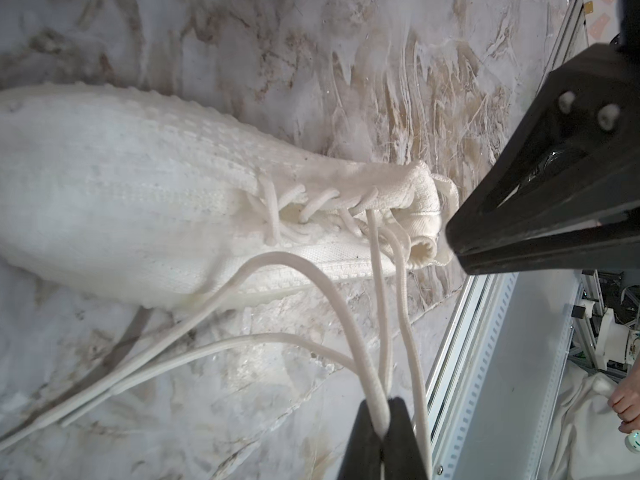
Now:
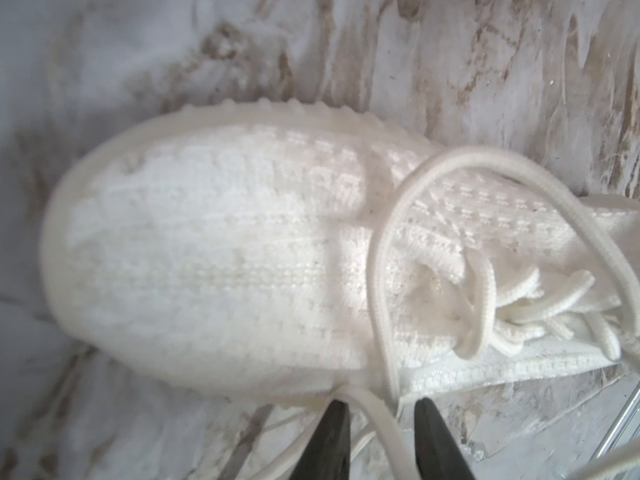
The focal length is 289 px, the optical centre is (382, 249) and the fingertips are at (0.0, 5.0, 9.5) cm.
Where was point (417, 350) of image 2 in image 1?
[238, 241]
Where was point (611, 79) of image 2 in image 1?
[372, 93]
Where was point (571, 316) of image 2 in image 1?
[334, 216]
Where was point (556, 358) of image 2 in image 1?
[351, 261]
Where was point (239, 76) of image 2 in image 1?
[65, 66]
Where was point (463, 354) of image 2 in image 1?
[269, 243]
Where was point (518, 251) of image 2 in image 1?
[296, 180]
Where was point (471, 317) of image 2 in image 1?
[266, 220]
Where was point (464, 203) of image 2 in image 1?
[260, 153]
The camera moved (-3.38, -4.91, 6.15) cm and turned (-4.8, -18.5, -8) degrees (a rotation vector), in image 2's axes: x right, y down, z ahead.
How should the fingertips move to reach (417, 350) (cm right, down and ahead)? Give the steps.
Match in image 1: (238, 241)
Lens distortion: small
Corrected for the turn = (238, 241) rotated by (4.8, 18.5, 8) degrees = (344, 206)
Parallax in y = 206 − 350 = -144 px
Pixels from centre = 206 − 249 = -43 px
Depth = (focal length × move down − pixels from centre × move ahead) ÷ parallax = (289 × (-4.91) − (-43) × 6.15) ÷ (-144) = (-1418.99 − (-264.45)) ÷ (-144) = -1154.54 ÷ (-144) = 8.0 cm
Right of the camera ≈ 1.0 cm
Down from the camera ≈ 2.6 cm
From the fingertips = (right, down, depth) − fingertips = (1.0, 2.6, 8.0) − (0.0, 5.0, 9.5) = (1.0, -2.4, -1.5) cm
Between the fingers? no
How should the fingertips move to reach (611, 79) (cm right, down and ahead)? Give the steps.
Match in image 1: (372, 93)
Lens distortion: small
Corrected for the turn = (372, 93) rotated by (4.8, 18.5, 8) degrees = (496, 57)
Parallax in x = 496 − 611 = -115 px
Pixels from centre = 496 − 382 = 114 px
Depth = (focal length × move right − pixels from centre × move ahead) ÷ parallax = (289 × (-3.38) − 114 × 6.15) ÷ (-115) = (-976.82 − 701.1) ÷ (-115) = -1677.92 ÷ (-115) = 14.6 cm
Right of the camera ≈ 11.6 cm
Down from the camera ≈ -8.1 cm
From the fingertips = (right, down, depth) − fingertips = (11.6, -8.1, 14.6) − (0.0, 5.0, 9.5) = (11.6, -13.1, 5.1) cm
Between the fingers? no
